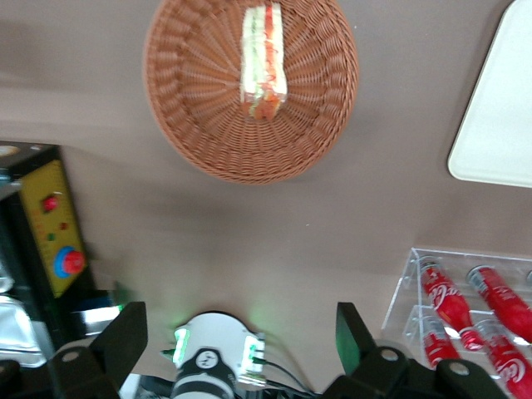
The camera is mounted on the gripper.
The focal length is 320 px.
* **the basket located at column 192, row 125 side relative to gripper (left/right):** Left.
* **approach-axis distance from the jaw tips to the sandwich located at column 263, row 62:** 254 millimeters.
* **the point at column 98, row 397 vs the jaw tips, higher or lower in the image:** Lower.
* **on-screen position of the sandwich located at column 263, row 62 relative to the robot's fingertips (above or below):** Above.
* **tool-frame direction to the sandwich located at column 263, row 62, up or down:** Up.
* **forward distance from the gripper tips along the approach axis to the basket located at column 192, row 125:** 368 millimeters.
